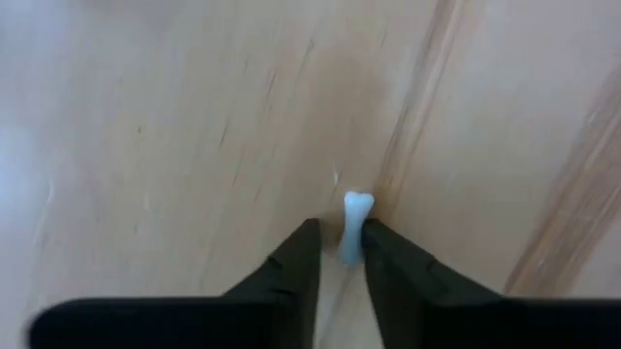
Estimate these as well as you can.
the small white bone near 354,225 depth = 10.0 centimeters.
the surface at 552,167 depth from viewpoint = 9.6 centimeters.
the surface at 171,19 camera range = 9.0 centimeters.
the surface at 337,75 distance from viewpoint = 9.2 centimeters.
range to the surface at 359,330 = 11.1 centimeters.
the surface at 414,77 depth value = 9.2 centimeters.
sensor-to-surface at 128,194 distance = 10.2 centimeters.
